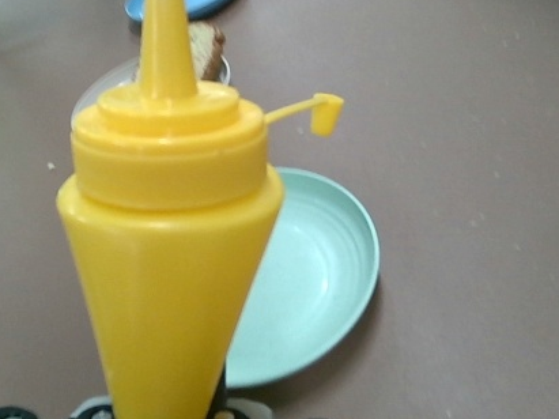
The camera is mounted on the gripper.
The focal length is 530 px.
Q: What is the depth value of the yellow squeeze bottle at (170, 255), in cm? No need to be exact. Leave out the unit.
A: 9
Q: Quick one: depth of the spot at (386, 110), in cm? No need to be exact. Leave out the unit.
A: 53
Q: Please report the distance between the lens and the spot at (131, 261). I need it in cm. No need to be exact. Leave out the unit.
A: 9
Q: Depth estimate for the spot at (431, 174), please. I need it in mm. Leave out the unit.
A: 453
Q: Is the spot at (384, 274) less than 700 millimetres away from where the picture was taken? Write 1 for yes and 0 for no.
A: 1
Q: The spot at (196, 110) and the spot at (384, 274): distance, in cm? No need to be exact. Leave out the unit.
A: 33
